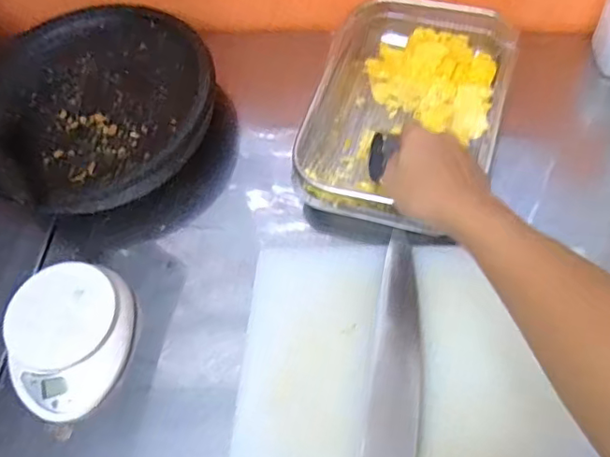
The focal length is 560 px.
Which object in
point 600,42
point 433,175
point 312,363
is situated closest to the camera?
point 433,175

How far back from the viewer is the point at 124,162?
656mm

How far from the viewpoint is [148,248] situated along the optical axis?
2.178ft

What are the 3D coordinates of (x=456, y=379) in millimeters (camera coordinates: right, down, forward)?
(141, 141, 506)

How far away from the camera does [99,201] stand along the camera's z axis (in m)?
0.633

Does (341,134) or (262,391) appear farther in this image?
(341,134)

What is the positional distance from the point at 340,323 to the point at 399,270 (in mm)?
82

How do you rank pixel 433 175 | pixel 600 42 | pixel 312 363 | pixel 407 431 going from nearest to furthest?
pixel 433 175
pixel 407 431
pixel 312 363
pixel 600 42

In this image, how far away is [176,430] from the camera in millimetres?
566

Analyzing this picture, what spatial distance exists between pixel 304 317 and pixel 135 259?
0.214 meters

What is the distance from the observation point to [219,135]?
719 millimetres

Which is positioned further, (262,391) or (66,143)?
(66,143)

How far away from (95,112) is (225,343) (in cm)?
32.2

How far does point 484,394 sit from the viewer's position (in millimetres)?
488

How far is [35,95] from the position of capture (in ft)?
2.351

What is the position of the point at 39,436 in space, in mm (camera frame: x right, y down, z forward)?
(-247, 198, 573)

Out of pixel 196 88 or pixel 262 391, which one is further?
pixel 196 88

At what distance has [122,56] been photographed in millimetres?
729

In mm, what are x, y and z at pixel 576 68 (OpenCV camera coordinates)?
(391, -230, 751)

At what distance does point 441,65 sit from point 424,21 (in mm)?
68

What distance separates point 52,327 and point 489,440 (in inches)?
17.20

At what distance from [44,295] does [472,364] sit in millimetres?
430

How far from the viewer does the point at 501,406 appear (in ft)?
1.565
